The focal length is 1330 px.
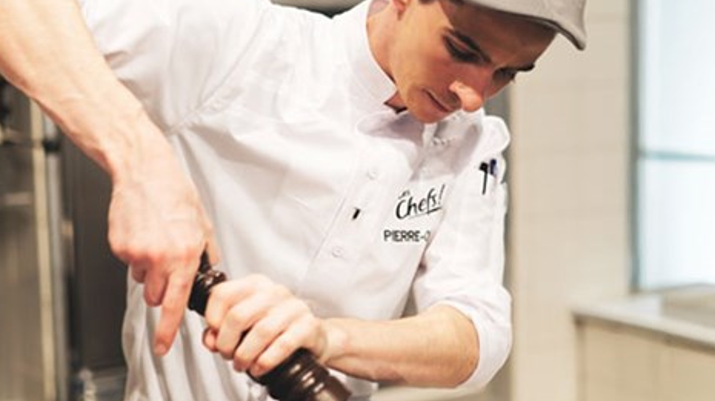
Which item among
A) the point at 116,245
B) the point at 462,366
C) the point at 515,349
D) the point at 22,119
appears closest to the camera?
the point at 116,245

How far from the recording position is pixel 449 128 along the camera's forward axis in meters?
1.73

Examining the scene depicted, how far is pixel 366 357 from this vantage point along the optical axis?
1491 mm

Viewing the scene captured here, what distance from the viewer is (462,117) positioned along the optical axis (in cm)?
174

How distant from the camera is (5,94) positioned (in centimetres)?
250

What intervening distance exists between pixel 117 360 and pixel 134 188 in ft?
4.47

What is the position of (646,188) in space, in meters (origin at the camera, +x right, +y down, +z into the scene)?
(0.73, -0.03, 3.39)

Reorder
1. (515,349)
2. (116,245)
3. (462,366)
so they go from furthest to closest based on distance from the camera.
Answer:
1. (515,349)
2. (462,366)
3. (116,245)

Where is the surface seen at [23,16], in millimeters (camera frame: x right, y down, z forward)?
(-360, -199, 1430)

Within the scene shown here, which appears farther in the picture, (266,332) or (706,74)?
(706,74)

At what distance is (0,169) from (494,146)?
116cm

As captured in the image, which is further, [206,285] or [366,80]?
[366,80]

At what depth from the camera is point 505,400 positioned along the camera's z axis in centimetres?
322

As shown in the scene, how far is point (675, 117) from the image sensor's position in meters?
3.35

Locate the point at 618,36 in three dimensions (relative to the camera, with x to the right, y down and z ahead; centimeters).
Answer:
(64, -40, 327)

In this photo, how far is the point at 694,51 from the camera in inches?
130

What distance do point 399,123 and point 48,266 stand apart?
1049 millimetres

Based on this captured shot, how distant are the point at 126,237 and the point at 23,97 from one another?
49.9 inches

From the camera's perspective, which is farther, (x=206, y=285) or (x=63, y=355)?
(x=63, y=355)

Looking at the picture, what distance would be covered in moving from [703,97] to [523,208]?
55cm

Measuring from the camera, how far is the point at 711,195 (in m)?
3.30

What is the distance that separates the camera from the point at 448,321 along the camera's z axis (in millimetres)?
1591

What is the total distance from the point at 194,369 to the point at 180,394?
4 cm
